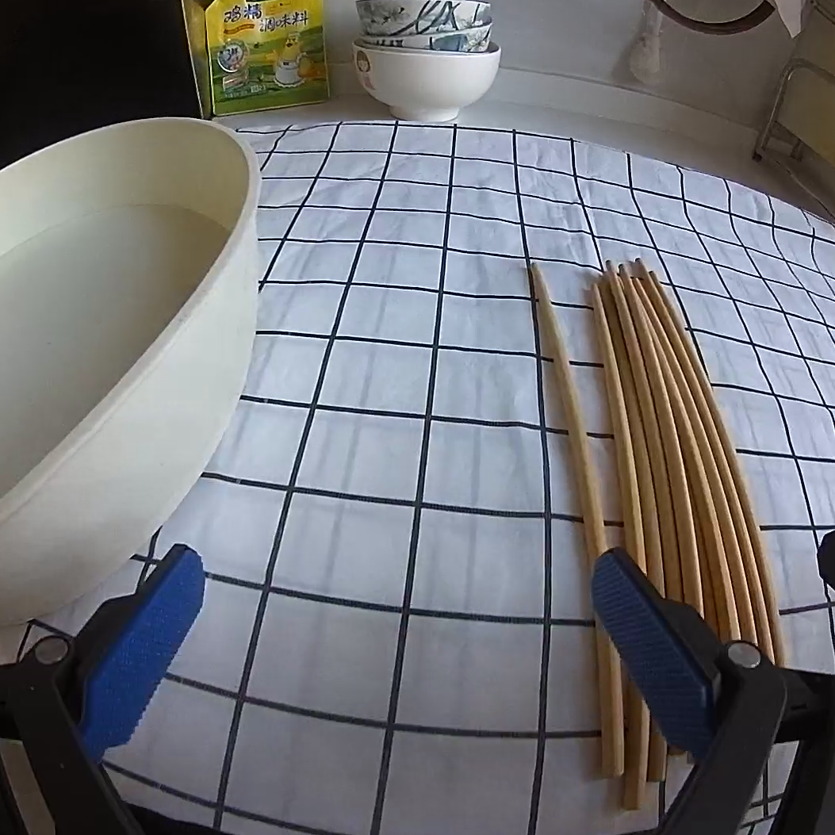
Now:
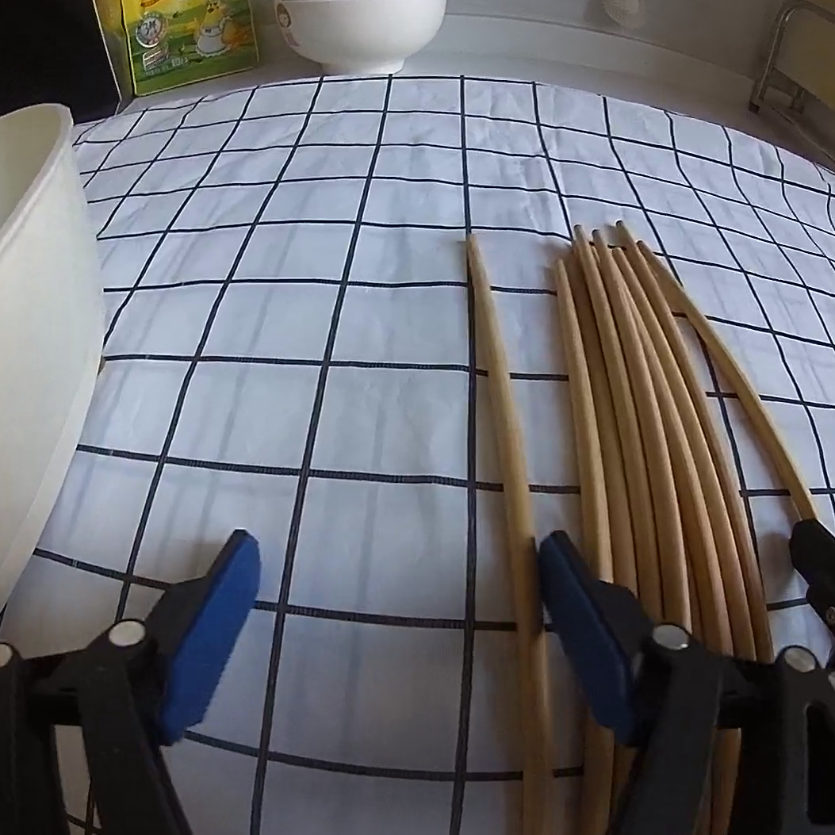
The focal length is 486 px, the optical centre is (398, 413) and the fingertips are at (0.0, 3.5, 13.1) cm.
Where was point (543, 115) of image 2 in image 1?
[579, 168]
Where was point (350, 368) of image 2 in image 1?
[454, 351]
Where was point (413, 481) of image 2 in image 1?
[505, 426]
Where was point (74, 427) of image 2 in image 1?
[238, 387]
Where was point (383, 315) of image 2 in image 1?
[472, 316]
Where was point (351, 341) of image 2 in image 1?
[451, 332]
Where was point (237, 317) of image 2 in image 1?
[362, 310]
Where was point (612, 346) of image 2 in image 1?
[634, 349]
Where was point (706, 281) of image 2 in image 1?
[702, 305]
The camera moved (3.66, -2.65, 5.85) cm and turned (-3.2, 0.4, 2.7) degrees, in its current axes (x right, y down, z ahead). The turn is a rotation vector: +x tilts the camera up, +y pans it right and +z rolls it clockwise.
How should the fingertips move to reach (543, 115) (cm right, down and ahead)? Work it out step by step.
In image 1: (579, 168)
Lens distortion: too large to triangulate
Depth: about 25.1 cm
Right of the camera: about 9.0 cm
Down from the camera: about -18.5 cm
Offset = (right, down, depth) - fingertips = (9.0, -18.5, 25.1) - (0.0, 3.5, 13.1) = (9.0, -22.0, 12.0) cm
Between the fingers? no
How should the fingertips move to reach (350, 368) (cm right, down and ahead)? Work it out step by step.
In image 1: (454, 351)
Lens distortion: small
Without the rotation = (454, 351) rotated by (3.2, -0.4, -2.7) degrees = (447, 321)
Disparity in x = 447 - 350 = 97 px
Pixels from centre = 447 - 398 = 49 px
Depth = (focal length * move right - pixels from centre * move ahead) / disparity = (486 * 3.66 - 49 * 5.85) / 97 = (1778.76 - 286.65) / 97 = 1492.11 / 97 = 15.4 cm
Right of the camera = (x - centre x) * depth / focal length = (350 - 398) * 15.4 / 486 = -1.5 cm
Down from the camera = (y - centre y) * depth / focal length = (368 - 413) * 15.4 / 486 = -1.4 cm
Offset = (right, down, depth) - fingertips = (-1.5, -1.4, 15.4) - (0.0, 3.5, 13.1) = (-1.5, -4.9, 2.3) cm
Between the fingers? no
